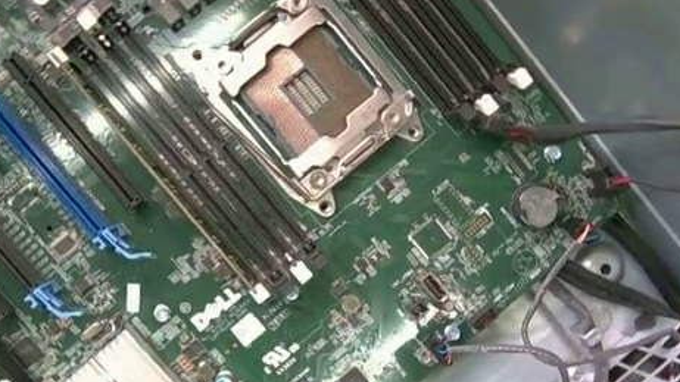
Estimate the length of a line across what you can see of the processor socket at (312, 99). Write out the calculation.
True size ≈ 8.3 cm
Opposite edges: (248, 26), (364, 160)
Size in the image = √((364 − 248)² + (160 − 26)²) = 177 px
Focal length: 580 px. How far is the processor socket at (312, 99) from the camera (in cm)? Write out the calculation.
Distance = focal length × true size / size in the image = 580 × 8.3 / 177 = 27.2 cm
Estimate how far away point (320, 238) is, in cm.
28.1
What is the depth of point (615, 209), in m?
0.290
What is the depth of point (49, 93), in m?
0.266
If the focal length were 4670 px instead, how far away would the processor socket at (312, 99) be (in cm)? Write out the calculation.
Distance = focal length × true size / size in the image = 4670 × 8.3 / 177 = 219.0 cm
